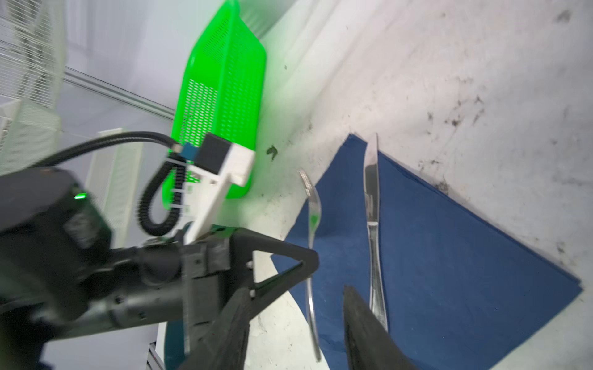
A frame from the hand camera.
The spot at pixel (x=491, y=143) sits 0.162 meters from the camera.
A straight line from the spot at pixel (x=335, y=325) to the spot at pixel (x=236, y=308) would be 0.187 meters long.
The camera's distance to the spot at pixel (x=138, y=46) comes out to 0.538 meters.
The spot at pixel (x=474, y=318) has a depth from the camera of 0.148 meters.
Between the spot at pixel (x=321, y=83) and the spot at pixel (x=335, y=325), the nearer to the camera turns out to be the spot at pixel (x=335, y=325).
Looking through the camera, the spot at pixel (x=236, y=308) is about 0.078 meters away.
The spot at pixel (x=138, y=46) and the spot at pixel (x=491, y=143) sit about 0.733 meters from each other.
